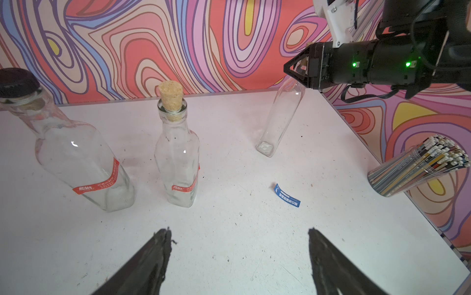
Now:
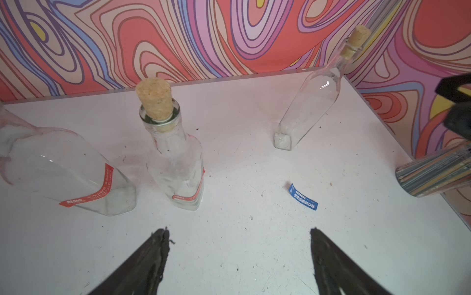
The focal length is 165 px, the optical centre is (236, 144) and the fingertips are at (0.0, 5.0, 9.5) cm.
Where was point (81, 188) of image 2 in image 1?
[94, 176]
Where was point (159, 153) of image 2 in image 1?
[167, 140]
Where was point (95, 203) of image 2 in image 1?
[99, 196]
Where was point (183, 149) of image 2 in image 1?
[186, 139]
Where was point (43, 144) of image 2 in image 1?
[73, 133]
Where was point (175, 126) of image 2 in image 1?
[182, 118]
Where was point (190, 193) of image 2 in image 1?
[188, 182]
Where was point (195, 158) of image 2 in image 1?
[194, 148]
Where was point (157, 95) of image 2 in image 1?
[174, 92]
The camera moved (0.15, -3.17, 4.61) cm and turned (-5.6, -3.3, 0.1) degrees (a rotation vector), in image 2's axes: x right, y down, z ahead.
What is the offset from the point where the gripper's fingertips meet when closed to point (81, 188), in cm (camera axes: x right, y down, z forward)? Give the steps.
Match in image 1: (94, 176)
Lens distortion: small
Without the rotation = (94, 176) rotated by (5.6, 3.3, -0.1) degrees = (112, 159)
Disparity in x = 112 - 81 = 31 px
Pixels from centre = 112 - 236 = -124 px
Depth = (focal length * move right - pixels from centre * move ahead) / disparity = (165 * 0.15 - (-124) * 4.61) / 31 = (24.75 - (-571.64)) / 31 = 596.39 / 31 = 19.2 cm
Right of the camera: about -18.0 cm
Down from the camera: about 4.8 cm
From the fingertips = (right, down, depth) - fingertips = (-18.0, 4.8, 19.2) - (0.0, 5.0, 9.5) = (-18.0, -0.2, 9.7) cm
If I closed now, would that point be between the fingertips? no
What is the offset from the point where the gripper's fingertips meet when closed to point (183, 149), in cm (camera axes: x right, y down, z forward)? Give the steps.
Match in image 1: (186, 139)
Lens distortion: small
Without the rotation = (186, 139) rotated by (5.6, 3.3, -0.1) degrees = (196, 123)
Disparity in y = 123 - 149 = -26 px
Pixels from centre = 123 - 144 = -21 px
Depth = (focal length * move down - pixels from centre * move ahead) / disparity = (165 * (-3.17) - (-21) * 4.61) / (-26) = (-523.05 - (-96.81)) / (-26) = -426.24 / (-26) = 16.4 cm
Right of the camera = (x - centre x) * depth / focal length = (183 - 236) * 16.4 / 165 = -5.3 cm
Down from the camera = (y - centre y) * depth / focal length = (149 - 144) * 16.4 / 165 = 0.5 cm
From the fingertips = (right, down, depth) - fingertips = (-5.3, 0.5, 16.4) - (0.0, 5.0, 9.5) = (-5.3, -4.5, 6.9) cm
If I closed now, would that point be between the fingertips? no
